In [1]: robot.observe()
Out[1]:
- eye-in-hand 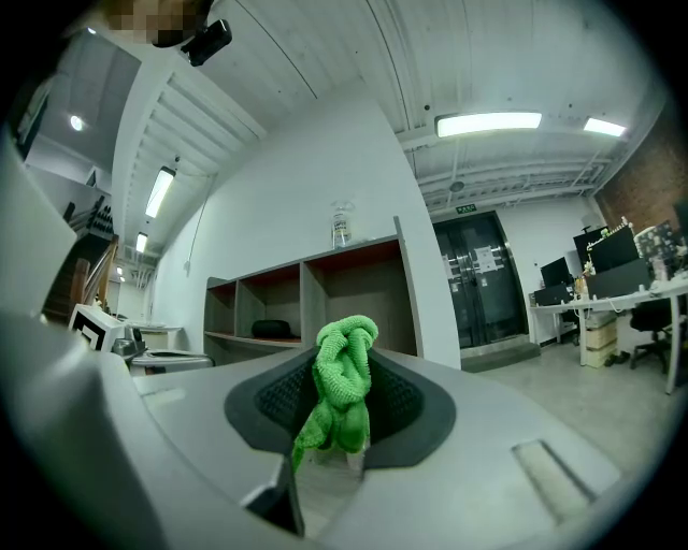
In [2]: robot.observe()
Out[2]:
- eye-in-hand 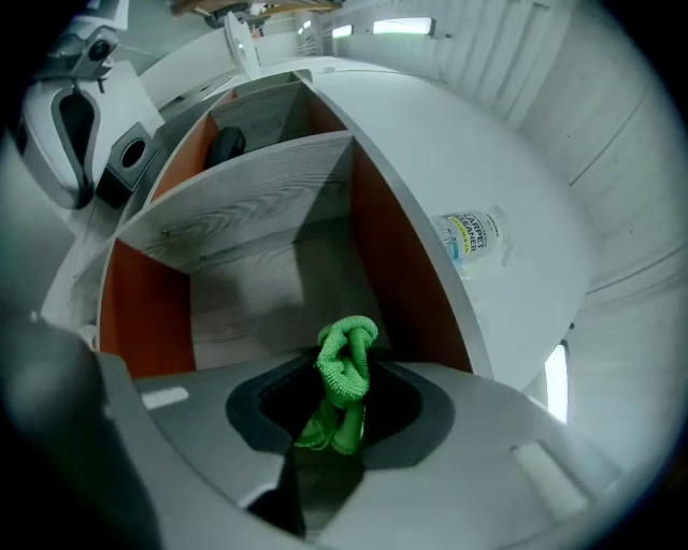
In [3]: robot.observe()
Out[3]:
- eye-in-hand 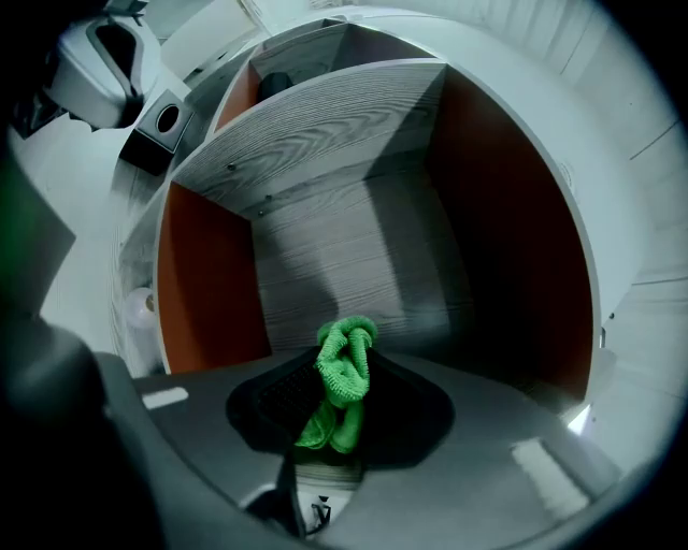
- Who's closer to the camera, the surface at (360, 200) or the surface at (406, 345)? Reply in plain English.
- The surface at (406, 345), it seems.
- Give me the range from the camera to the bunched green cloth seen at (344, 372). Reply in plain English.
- Roughly 3.1 in.
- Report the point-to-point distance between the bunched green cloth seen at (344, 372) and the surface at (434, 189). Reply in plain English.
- ~8.7 in
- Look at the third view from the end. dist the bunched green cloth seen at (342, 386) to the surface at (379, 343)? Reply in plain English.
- They're about 15.0 in apart.
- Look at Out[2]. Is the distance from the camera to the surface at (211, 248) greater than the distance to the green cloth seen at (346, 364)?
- Yes.
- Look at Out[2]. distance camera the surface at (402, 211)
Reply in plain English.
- The depth is 3.2 in.
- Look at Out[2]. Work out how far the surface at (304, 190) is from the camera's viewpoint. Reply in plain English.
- It's 5.8 in away.
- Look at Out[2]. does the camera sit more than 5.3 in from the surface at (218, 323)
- Yes.
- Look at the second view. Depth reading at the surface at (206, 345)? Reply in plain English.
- Estimated at 6.8 in.
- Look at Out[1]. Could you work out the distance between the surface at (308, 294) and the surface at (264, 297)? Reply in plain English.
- Looks like 12.8 in.
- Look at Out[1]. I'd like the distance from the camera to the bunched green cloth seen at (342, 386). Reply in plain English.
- The depth is 2.8 in.
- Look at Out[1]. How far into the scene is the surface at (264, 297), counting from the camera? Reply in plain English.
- It's roughly 24.8 in from the lens.
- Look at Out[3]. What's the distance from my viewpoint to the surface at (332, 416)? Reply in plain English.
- It's roughly 3.1 in from the lens.
